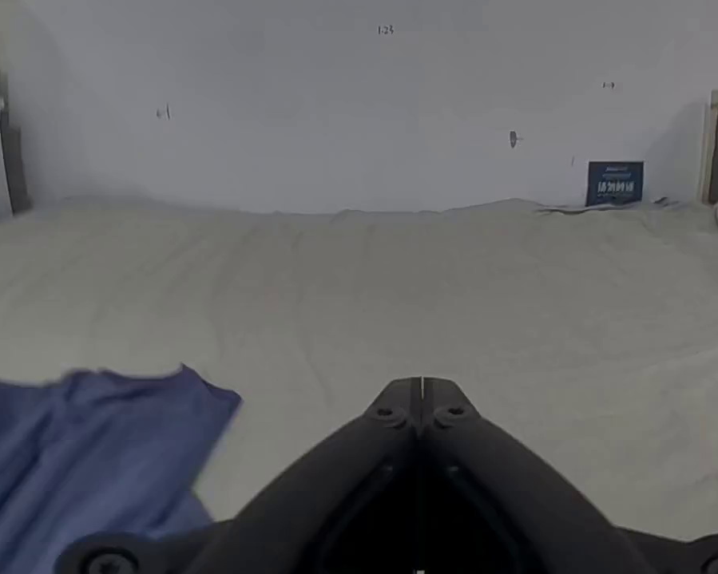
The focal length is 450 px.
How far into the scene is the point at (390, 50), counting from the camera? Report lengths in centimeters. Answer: 102.5
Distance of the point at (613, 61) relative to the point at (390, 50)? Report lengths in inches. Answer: 24.0
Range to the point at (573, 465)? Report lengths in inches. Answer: 14.3
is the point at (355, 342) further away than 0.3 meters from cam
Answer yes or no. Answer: yes
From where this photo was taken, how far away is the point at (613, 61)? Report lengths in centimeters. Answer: 95.8
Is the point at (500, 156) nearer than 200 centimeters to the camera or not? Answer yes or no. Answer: yes
